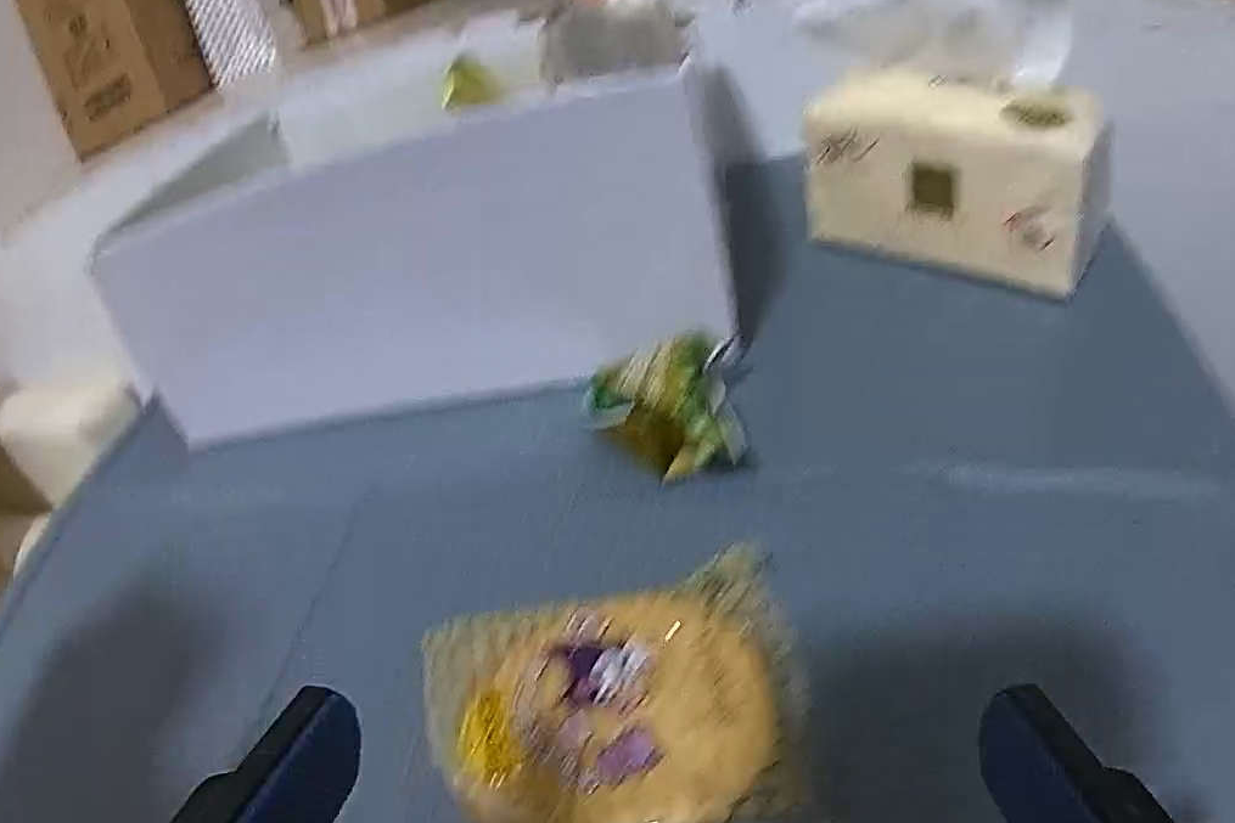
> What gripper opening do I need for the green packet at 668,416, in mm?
44 mm
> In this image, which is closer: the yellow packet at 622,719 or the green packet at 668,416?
the yellow packet
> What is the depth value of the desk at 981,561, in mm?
205 mm
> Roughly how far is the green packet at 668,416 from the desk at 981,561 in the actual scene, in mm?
104 mm
